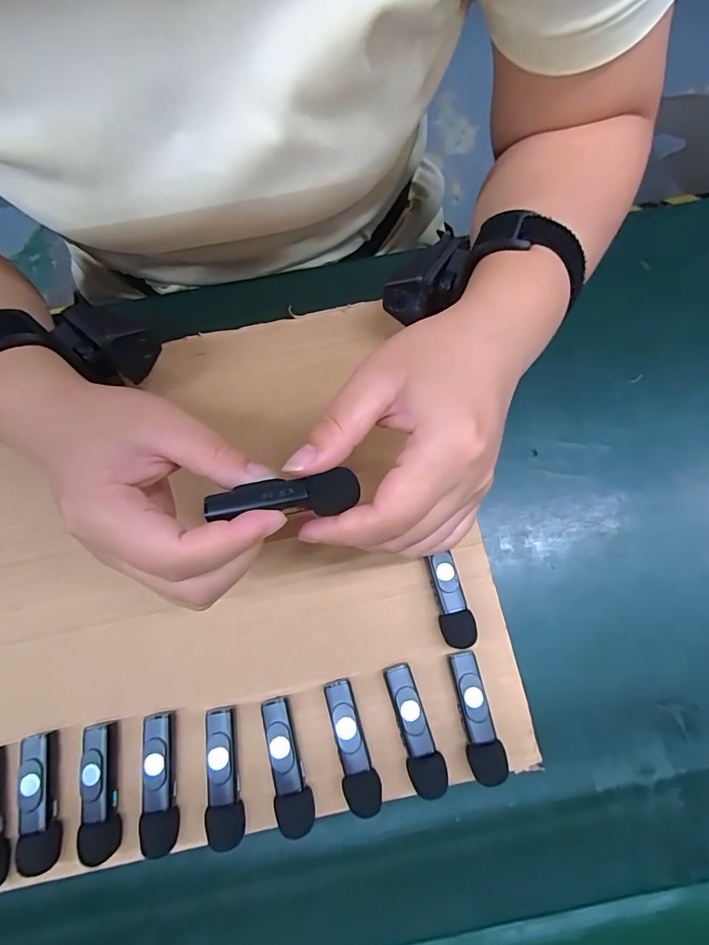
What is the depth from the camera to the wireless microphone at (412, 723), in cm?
24.5
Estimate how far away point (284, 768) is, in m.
0.23
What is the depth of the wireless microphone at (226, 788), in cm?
23.9
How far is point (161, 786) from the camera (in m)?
0.23
